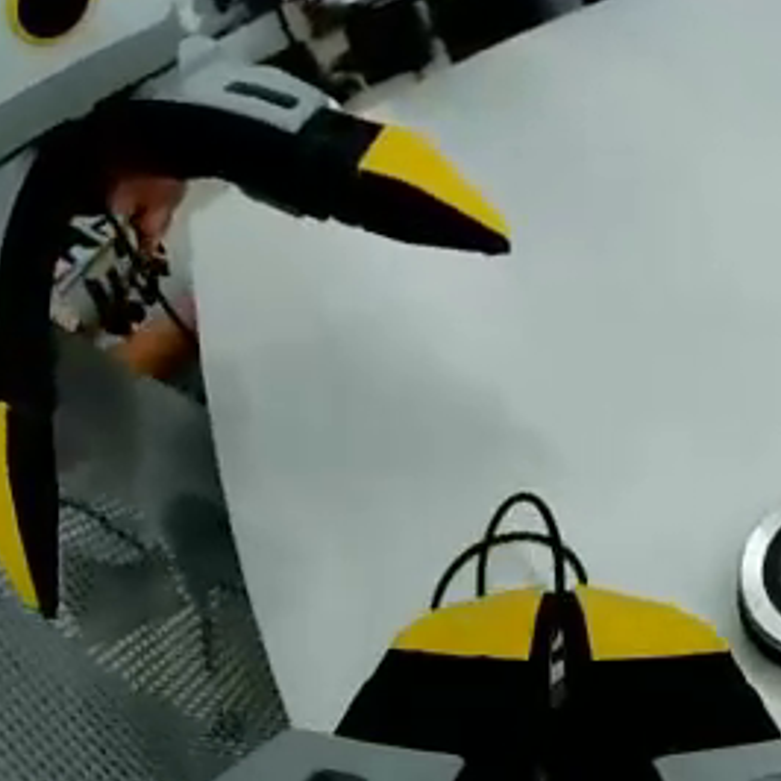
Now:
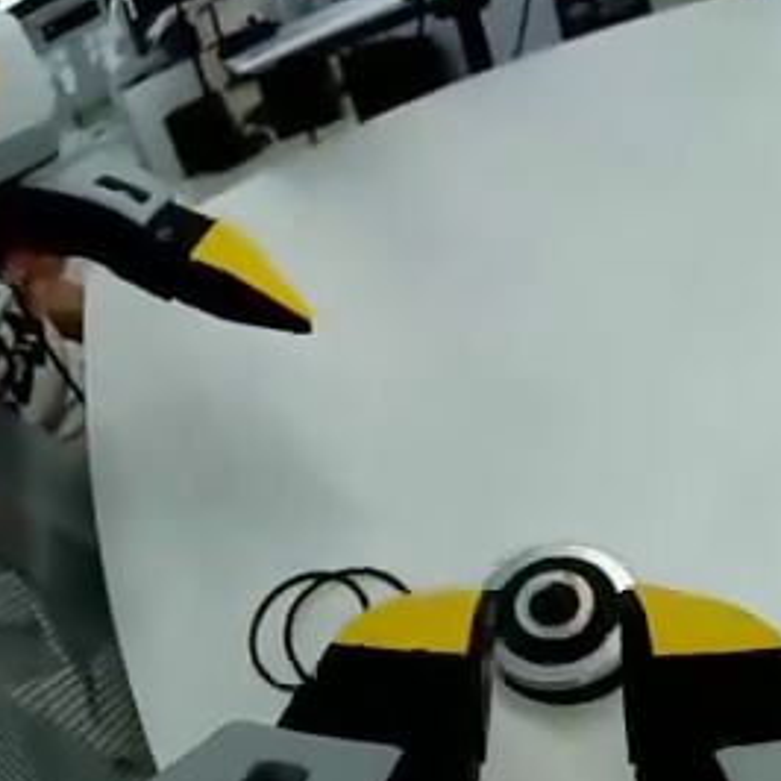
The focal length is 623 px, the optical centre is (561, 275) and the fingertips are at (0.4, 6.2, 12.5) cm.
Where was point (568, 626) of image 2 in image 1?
out of view
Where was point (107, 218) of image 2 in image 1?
[247, 129]
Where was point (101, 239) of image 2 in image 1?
[237, 154]
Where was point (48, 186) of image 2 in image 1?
[168, 97]
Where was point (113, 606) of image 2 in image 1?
[243, 565]
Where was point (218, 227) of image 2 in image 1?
[389, 132]
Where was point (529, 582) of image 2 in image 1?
out of view
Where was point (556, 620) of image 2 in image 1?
out of view
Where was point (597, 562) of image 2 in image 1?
out of view
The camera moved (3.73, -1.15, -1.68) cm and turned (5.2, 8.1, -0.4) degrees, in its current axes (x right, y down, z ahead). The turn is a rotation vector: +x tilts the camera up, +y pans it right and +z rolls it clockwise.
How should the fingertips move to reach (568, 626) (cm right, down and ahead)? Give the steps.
Same point in image 1: out of view, so can't triangulate
Estimated depth ≈ 13.1 cm
Right of the camera ≈ 0.2 cm
Down from the camera ≈ 8.3 cm
Offset = (right, down, depth) − fingertips = (0.2, 8.3, 13.1) − (0.4, 6.2, 12.5) = (-0.2, 2.1, 0.6) cm
If I closed now, would that point be between the fingertips? no
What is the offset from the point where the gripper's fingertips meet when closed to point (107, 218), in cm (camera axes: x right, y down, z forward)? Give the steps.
Same point in image 1: (247, 129)
Lens distortion: too large to triangulate
Estimated depth ≈ 17.1 cm
Right of the camera ≈ -15.5 cm
Down from the camera ≈ -2.0 cm
Offset = (right, down, depth) − fingertips = (-15.5, -2.0, 17.1) − (0.4, 6.2, 12.5) = (-15.9, -8.2, 4.6) cm
If I closed now, would that point be between the fingertips? no
